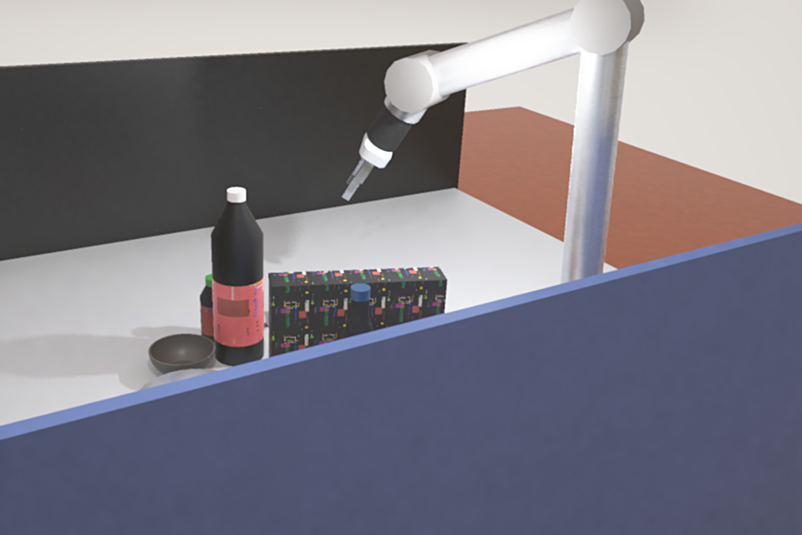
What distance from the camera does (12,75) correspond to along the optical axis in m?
1.743

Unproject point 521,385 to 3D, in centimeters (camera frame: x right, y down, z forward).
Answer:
(14.2, 13.9, 101.7)

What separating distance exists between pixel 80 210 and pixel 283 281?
0.746 meters

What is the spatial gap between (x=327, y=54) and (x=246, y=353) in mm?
905

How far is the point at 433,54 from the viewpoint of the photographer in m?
1.579

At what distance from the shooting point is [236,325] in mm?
1489

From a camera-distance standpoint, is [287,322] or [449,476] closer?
[449,476]

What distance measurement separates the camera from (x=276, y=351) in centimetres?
143.8

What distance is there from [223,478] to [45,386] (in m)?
0.737

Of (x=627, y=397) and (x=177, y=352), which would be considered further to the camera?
(x=177, y=352)

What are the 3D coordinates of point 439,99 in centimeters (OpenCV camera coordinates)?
(6.9, -30.7, 157.9)

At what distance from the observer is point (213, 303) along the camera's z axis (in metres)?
1.500

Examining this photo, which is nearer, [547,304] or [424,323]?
[424,323]

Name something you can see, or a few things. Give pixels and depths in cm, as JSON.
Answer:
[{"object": "bottle", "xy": [237, 283], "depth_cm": 145.7}]

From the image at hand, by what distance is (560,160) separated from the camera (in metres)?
6.103

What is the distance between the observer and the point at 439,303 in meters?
1.468

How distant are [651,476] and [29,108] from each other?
1.397 m

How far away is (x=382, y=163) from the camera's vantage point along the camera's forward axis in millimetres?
1641
